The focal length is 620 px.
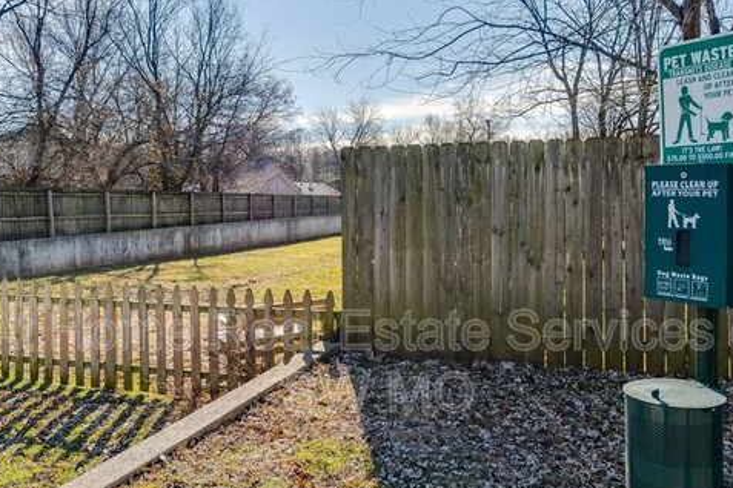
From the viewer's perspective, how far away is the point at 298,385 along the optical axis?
490 centimetres

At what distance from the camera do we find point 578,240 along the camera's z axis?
5031mm

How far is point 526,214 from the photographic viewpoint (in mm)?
5166

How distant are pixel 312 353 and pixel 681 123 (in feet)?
12.6

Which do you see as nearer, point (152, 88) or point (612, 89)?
point (612, 89)

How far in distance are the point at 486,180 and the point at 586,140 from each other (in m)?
0.87

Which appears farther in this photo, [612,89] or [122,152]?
[122,152]

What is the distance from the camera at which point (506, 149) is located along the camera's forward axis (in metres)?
5.20

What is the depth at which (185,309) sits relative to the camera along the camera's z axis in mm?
5889

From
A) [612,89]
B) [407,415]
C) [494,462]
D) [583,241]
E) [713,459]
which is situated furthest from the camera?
[612,89]

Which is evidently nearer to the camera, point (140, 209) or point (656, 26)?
point (656, 26)

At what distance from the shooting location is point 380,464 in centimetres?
354

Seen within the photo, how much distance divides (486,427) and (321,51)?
328cm

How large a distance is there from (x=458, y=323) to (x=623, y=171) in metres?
1.86

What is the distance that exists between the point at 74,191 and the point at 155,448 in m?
15.0

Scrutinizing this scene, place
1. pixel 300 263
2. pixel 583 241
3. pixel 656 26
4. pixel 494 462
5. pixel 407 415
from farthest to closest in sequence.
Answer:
pixel 300 263
pixel 656 26
pixel 583 241
pixel 407 415
pixel 494 462

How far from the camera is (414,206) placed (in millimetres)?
5545

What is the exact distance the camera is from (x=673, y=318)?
483 cm

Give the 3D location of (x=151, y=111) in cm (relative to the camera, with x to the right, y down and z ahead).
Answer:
(-875, -541, 2520)

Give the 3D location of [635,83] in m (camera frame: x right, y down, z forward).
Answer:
(2.66, -1.59, 6.03)

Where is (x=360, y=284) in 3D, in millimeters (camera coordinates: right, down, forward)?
(-56, 378, 5774)

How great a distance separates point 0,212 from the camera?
14.9 m

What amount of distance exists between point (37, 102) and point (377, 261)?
18123 mm
